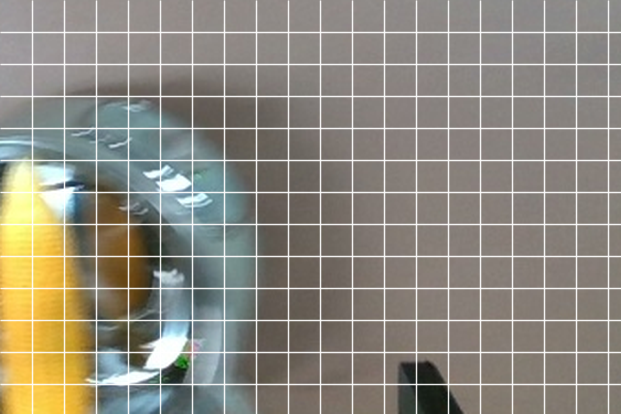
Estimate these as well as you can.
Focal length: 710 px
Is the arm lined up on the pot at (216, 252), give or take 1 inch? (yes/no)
No
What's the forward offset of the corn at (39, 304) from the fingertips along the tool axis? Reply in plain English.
Along the gripper's pointing direction, the corn at (39, 304) lies ahead of the fingertips by 9.7 inches.
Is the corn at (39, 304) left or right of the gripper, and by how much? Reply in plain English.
The lateral move that lines the hand up with the corn at (39, 304) is 4.2 inches to the left.
